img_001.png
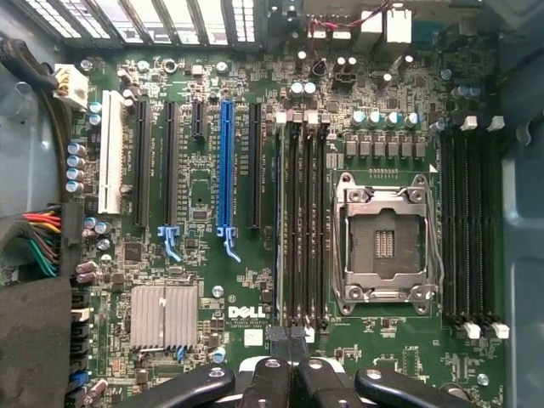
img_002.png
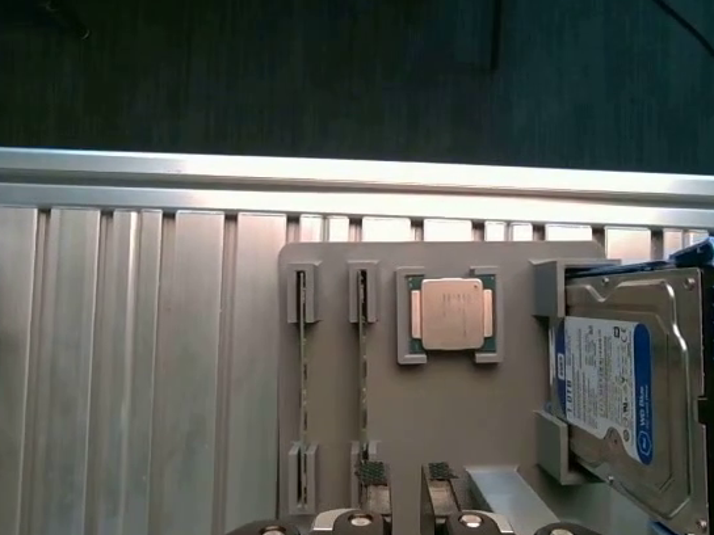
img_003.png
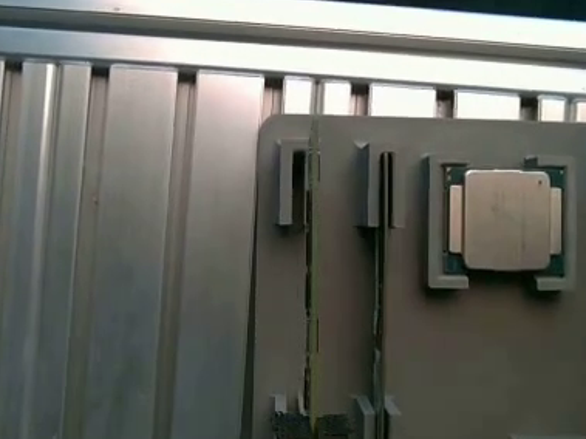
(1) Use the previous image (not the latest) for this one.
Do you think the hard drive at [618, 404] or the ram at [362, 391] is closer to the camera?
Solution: the hard drive
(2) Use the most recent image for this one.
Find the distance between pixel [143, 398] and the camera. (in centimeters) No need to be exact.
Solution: 27 cm
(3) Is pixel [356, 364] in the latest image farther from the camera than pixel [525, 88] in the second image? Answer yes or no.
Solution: no
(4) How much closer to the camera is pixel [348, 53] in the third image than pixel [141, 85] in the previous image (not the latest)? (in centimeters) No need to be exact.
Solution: 92 cm
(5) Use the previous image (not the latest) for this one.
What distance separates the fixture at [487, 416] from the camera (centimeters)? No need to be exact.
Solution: 32 cm
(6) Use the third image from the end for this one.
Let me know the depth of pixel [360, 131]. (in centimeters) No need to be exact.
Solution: 25 cm
